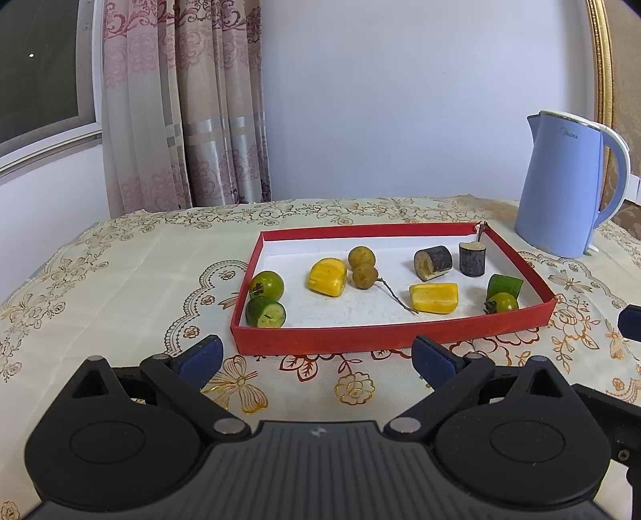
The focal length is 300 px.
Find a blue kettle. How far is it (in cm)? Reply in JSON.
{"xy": [559, 215], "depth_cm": 35.6}
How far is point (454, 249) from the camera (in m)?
0.387
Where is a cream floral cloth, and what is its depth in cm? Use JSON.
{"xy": [143, 284], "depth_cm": 34.7}
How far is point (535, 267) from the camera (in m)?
0.346
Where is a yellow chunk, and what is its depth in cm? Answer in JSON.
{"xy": [328, 275], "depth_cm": 30.8}
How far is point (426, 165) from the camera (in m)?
1.046
